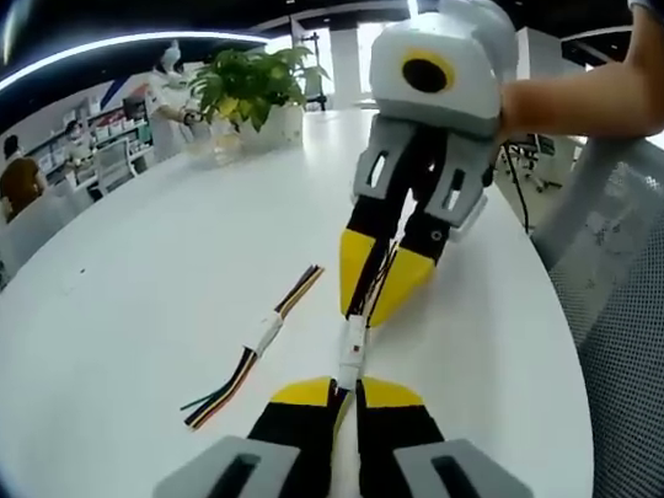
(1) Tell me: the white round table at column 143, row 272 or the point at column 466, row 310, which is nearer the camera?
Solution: The point at column 466, row 310, it seems.
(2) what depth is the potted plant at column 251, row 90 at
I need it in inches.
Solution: Its depth is about 21.3 in.
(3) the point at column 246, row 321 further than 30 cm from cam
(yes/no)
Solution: no
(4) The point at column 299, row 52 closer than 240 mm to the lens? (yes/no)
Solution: no
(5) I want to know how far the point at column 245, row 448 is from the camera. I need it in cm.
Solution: About 5.3 cm from the camera.
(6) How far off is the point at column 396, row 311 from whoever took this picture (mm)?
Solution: The depth is 177 mm.
